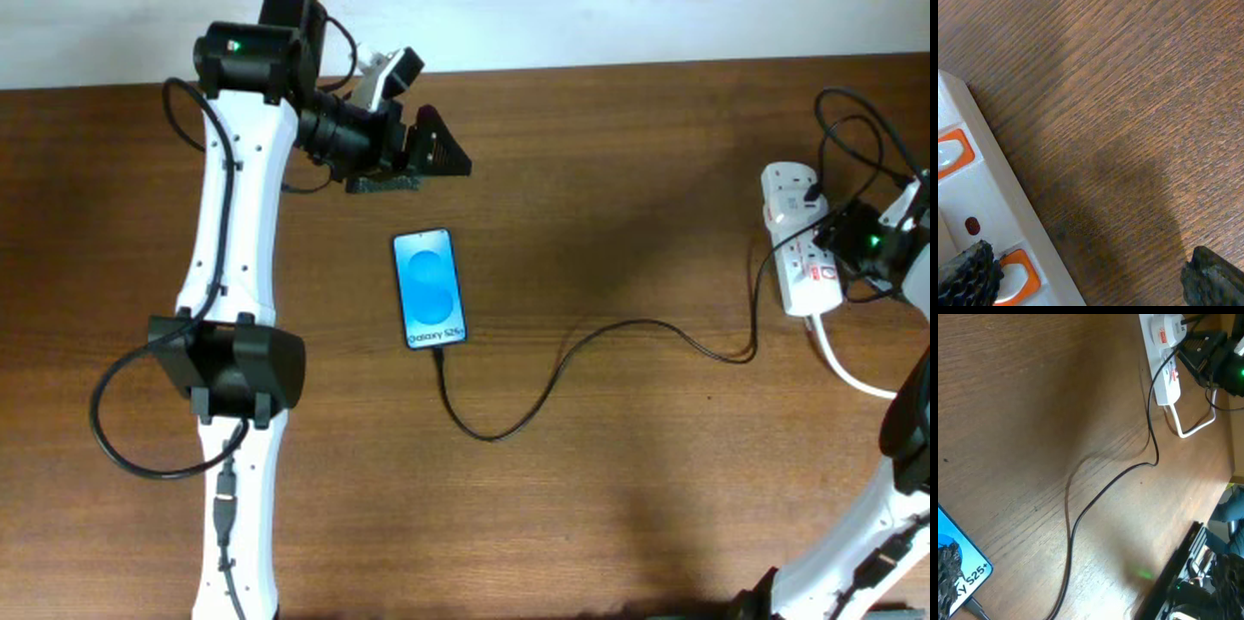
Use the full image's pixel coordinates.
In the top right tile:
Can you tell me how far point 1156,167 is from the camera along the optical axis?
0.114 meters

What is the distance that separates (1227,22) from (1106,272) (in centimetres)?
11.1

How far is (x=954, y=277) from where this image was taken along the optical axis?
7.1cm

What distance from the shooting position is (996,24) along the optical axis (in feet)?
0.475

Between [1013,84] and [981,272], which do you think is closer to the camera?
[981,272]

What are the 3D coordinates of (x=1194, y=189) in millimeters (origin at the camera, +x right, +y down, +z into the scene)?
(39, 14, 109)

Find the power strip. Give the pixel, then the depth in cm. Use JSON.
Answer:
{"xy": [982, 186], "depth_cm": 10.5}

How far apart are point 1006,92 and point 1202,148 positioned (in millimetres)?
92

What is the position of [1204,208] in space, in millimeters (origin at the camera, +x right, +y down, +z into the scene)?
(42, 21, 107)

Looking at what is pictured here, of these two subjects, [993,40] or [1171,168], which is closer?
[1171,168]

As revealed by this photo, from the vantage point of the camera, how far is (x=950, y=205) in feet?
0.343

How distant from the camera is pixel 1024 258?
10.0 cm

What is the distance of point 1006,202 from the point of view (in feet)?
0.343

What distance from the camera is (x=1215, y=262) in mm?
77

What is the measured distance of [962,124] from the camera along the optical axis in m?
0.108

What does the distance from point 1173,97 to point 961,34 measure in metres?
0.115

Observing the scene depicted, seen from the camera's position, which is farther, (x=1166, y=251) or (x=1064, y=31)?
(x=1064, y=31)

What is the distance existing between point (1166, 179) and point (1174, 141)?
0.60 inches
